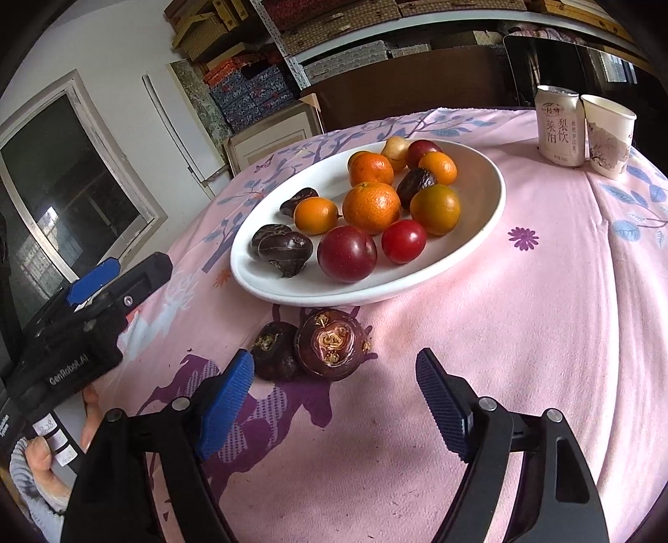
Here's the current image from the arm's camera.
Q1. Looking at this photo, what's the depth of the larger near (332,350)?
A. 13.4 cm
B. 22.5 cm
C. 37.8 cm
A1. A. 13.4 cm

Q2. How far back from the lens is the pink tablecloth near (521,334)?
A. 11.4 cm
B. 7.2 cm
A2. A. 11.4 cm

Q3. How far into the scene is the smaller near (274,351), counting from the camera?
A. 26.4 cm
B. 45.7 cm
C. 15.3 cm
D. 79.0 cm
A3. C. 15.3 cm

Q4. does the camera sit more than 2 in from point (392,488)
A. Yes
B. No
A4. A. Yes

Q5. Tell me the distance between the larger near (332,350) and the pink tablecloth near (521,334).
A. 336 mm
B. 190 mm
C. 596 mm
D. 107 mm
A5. D. 107 mm

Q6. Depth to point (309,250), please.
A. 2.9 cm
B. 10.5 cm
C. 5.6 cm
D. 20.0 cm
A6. D. 20.0 cm

